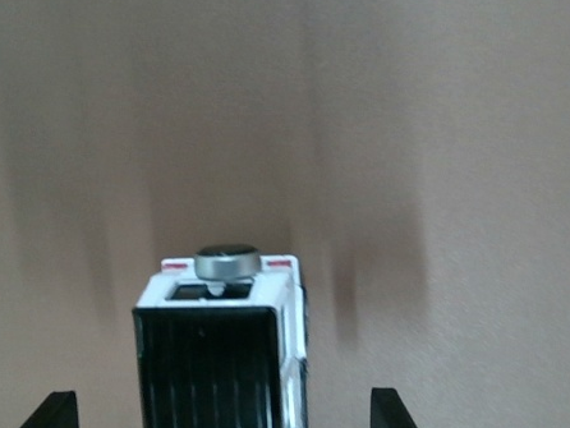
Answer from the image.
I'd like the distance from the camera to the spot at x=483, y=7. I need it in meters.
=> 0.170
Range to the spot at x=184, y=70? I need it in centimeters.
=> 18.2
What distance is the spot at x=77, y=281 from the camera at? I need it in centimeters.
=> 19.7
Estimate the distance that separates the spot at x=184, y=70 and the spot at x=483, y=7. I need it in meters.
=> 0.106
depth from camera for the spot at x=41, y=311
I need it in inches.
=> 7.9
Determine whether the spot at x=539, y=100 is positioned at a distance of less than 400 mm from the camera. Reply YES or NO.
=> YES
